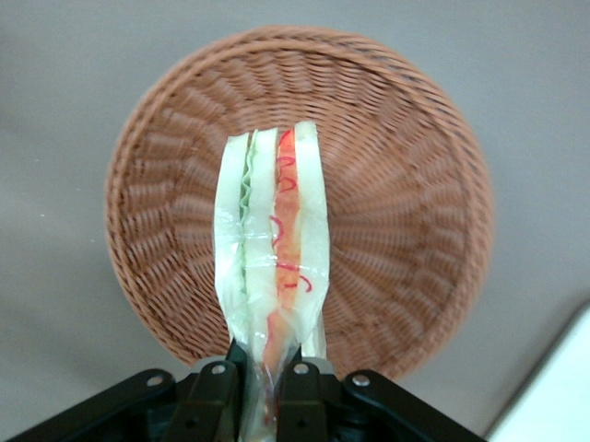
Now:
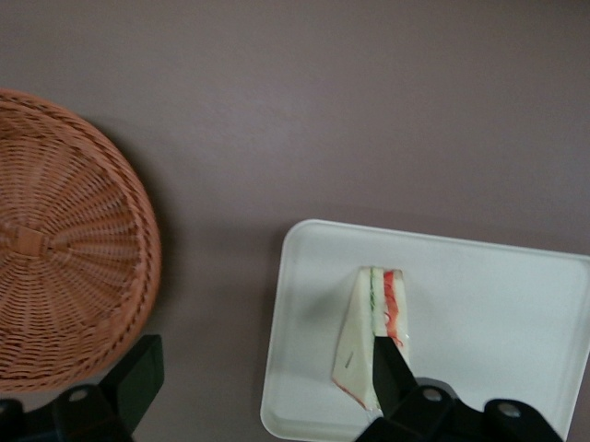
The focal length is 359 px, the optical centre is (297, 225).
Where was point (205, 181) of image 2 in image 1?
[517, 214]
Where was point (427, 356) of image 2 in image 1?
out of view
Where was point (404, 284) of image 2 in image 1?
out of view
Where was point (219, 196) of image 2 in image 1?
[526, 236]
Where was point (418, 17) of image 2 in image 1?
out of view
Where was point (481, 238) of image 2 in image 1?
out of view
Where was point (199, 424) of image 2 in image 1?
out of view
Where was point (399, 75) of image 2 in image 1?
out of view
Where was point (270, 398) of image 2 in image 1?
out of view
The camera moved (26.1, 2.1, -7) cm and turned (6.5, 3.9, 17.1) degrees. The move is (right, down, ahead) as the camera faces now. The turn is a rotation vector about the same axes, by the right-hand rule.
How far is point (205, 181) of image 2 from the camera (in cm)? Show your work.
In image 1: (517, 214)
Lens distortion: small
With the camera's turn undone = (517, 214) rotated by (-6.5, -3.9, -17.1) degrees = (477, 196)
Parallax in x = 477 - 205 = 272 px
Pixels from centre = 477 - 297 = 180 px
Depth = (focal length * move right - pixels from centre * move ahead) / parallax = (359 * 26.1 - 180 * (-7)) / 272 = (9369.9 - (-1260)) / 272 = 10629.9 / 272 = 39.1 cm
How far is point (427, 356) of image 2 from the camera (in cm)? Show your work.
In image 1: out of view, so can't triangulate
Depth by eye ≈ 42.4 cm
